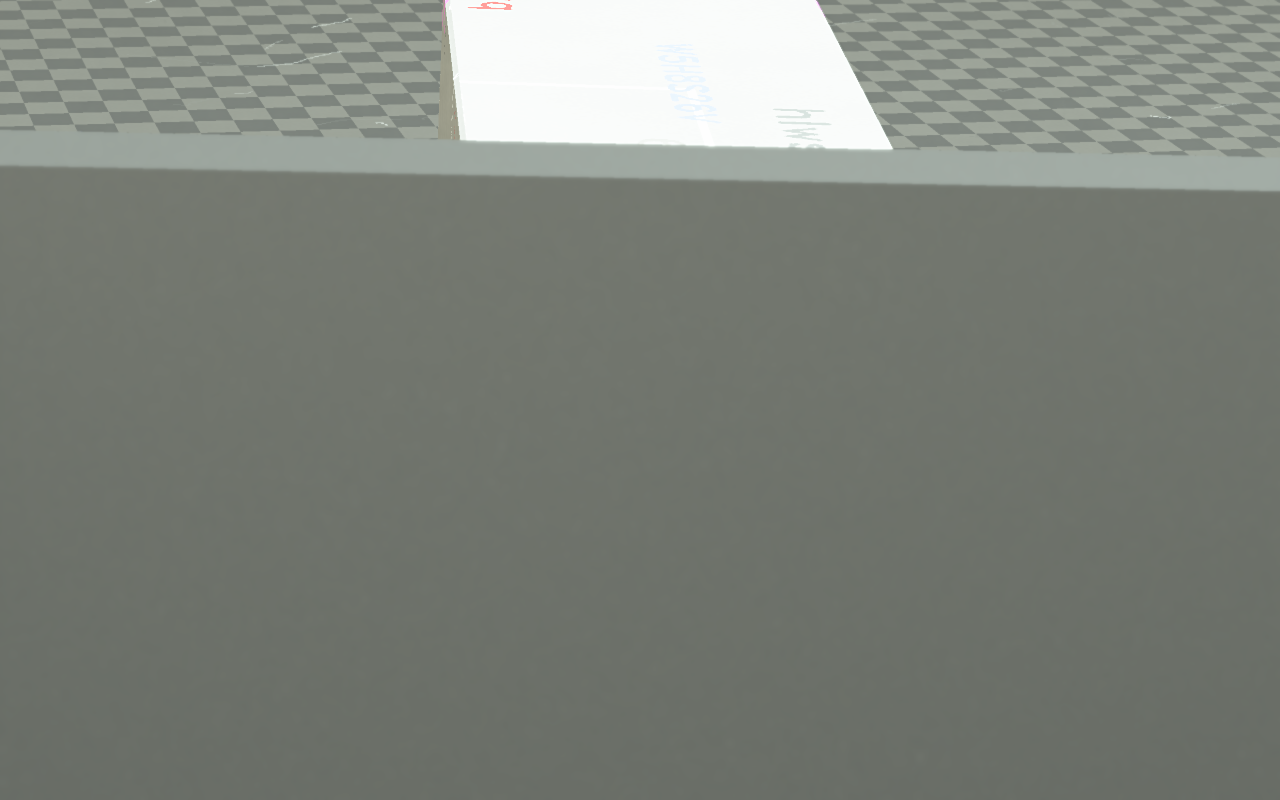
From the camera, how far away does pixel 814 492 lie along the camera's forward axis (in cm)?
32.4

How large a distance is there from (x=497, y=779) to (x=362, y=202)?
0.062m

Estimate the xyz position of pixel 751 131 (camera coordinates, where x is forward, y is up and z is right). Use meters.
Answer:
(0.504, 0.041, 0.017)

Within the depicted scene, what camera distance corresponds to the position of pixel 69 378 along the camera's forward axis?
31.0cm

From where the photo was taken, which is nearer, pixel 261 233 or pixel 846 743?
pixel 261 233

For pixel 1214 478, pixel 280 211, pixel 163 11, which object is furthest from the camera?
pixel 163 11

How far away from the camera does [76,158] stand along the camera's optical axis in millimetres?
305

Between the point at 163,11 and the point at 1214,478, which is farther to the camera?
the point at 163,11

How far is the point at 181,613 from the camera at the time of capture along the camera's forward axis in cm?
32.0

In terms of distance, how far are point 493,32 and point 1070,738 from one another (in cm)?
24.2

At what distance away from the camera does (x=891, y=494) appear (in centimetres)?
32.5

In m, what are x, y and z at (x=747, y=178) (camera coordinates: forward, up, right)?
(0.312, 0.021, 0.010)

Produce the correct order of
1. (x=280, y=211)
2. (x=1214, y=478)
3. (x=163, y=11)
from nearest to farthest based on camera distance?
1. (x=280, y=211)
2. (x=1214, y=478)
3. (x=163, y=11)

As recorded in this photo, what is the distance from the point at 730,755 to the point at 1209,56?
53.1 centimetres

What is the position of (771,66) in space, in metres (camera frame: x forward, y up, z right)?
(0.539, 0.054, 0.021)

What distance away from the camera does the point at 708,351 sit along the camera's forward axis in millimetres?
317

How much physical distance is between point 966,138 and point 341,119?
0.461 ft

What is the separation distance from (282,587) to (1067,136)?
1.522ft

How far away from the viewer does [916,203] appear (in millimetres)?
314

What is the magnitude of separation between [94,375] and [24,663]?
30mm

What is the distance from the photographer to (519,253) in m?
0.311

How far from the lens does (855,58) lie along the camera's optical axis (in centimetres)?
81.1
